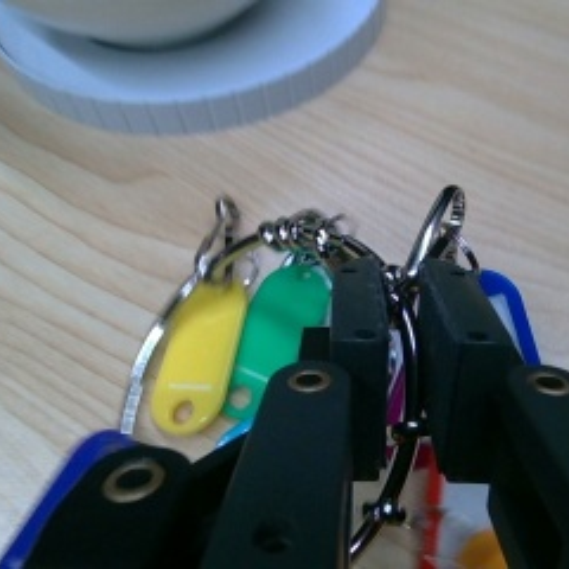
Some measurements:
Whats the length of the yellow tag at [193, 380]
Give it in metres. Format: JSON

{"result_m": 0.044}

